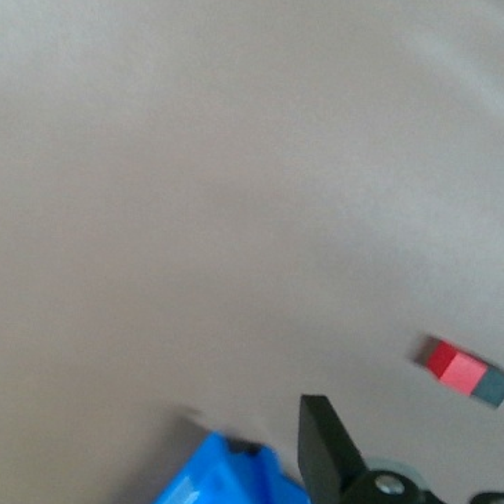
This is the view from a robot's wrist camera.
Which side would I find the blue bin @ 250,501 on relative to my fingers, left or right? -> right
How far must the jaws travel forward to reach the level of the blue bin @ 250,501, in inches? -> 11.0
